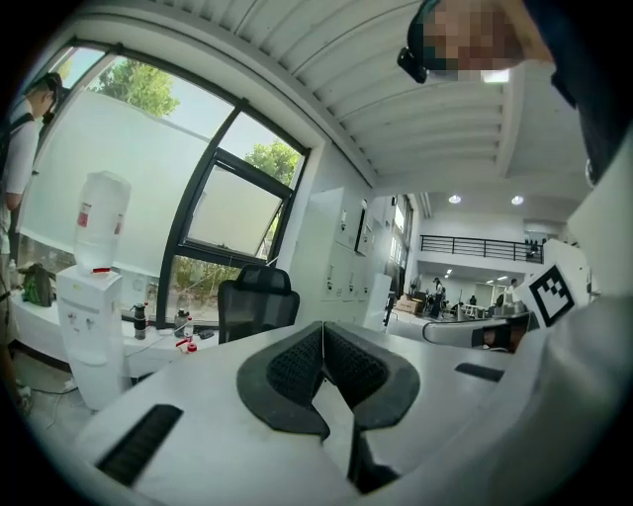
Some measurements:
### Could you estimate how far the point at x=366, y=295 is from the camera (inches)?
approximately 59.4in

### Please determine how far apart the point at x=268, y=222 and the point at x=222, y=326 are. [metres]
approximately 1.179m

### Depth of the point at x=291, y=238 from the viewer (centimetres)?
approximately 140.8cm

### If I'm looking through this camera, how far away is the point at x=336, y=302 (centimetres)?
approximately 115.3cm

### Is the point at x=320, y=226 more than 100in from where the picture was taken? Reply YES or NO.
NO

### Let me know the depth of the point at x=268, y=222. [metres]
approximately 1.609m

